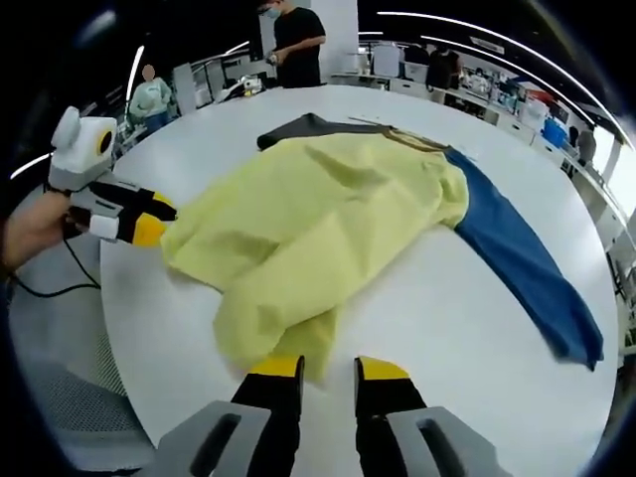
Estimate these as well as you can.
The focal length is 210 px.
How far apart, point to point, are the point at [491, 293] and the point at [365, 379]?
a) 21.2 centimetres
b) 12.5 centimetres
b
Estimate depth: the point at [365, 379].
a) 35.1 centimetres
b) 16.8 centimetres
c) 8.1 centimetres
c
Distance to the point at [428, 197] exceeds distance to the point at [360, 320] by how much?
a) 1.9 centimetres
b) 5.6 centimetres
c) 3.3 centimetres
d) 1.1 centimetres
b
